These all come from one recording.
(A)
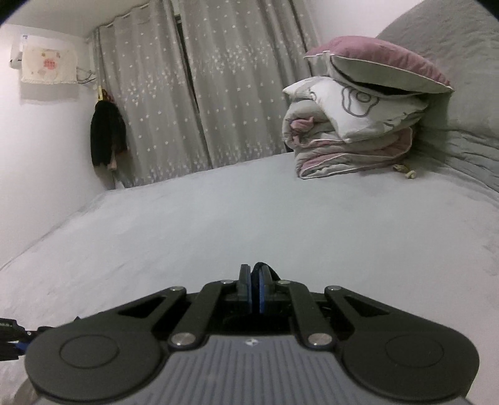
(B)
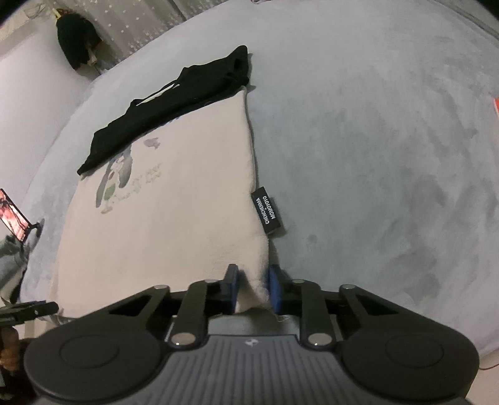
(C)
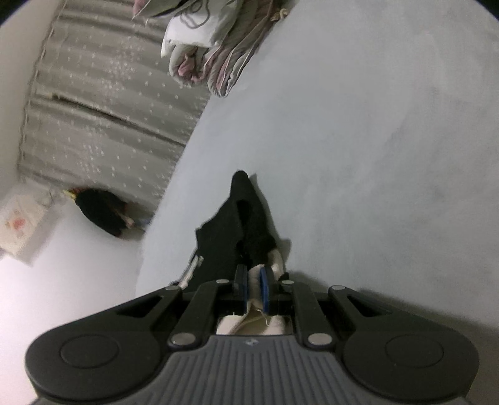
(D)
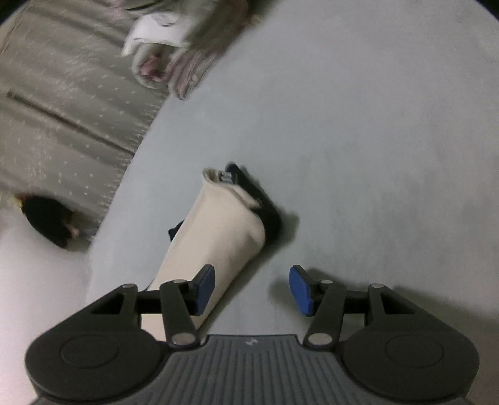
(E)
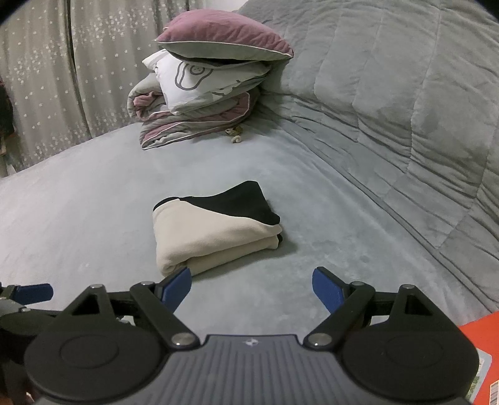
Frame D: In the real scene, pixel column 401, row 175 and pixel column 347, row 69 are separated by 15.5 cm, point to point.
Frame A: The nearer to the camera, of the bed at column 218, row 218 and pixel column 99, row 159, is the bed at column 218, row 218.
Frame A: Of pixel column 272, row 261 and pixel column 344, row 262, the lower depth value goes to pixel column 344, row 262.
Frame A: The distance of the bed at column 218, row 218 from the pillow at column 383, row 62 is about 65.3 cm.
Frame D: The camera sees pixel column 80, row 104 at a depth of 173.7 cm.
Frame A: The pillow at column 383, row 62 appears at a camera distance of 45.0 cm.
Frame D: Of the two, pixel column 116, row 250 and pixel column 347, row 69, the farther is pixel column 116, row 250.
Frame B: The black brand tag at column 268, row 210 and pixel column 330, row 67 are 21.6 cm apart.
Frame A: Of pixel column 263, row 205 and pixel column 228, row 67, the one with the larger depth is pixel column 228, row 67.
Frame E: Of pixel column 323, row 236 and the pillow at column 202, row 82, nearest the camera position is pixel column 323, row 236.
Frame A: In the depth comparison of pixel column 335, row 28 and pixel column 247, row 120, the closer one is pixel column 335, row 28.
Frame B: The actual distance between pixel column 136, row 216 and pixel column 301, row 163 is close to 19.9 cm.
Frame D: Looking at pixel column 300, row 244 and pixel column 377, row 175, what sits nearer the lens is pixel column 377, row 175.
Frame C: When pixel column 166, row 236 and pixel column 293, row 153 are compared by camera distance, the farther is pixel column 166, row 236.
